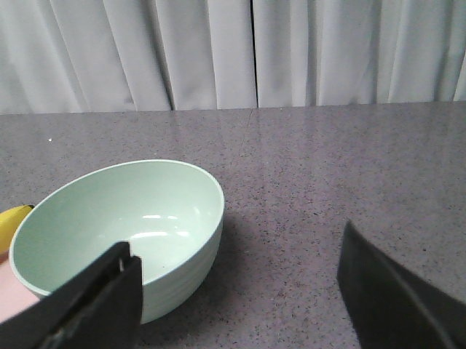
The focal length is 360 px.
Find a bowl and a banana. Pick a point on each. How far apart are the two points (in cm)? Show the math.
Bowl: pixel (162, 206), depth: about 44.3 cm
Banana: pixel (13, 216), depth: about 45.0 cm
Offset across the image: about 18.6 cm
Depth offset = 45.0 - 44.3 = 0.7 cm
Total distance = sqrt(offset across the image^2 + depth offset^2) = sqrt(18.6^2 + 0.7^2) = 18.6 cm
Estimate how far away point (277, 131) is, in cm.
68.3
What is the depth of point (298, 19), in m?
0.678
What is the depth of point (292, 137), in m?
0.654
